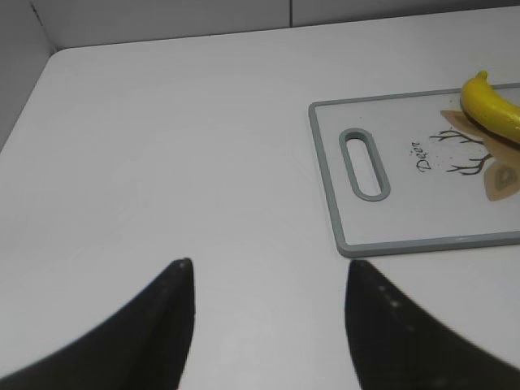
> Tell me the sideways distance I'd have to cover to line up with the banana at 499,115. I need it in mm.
right 253 millimeters
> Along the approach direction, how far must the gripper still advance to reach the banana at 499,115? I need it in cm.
33.5 centimeters
